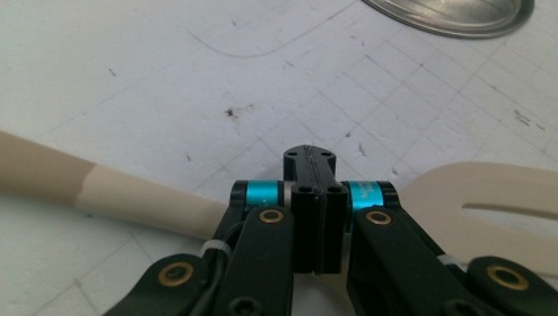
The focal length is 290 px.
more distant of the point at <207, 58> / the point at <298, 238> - the point at <207, 58>
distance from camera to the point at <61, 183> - 9.0 cm
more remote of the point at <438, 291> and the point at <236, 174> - the point at <236, 174>
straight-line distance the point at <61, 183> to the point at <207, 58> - 8.2 cm
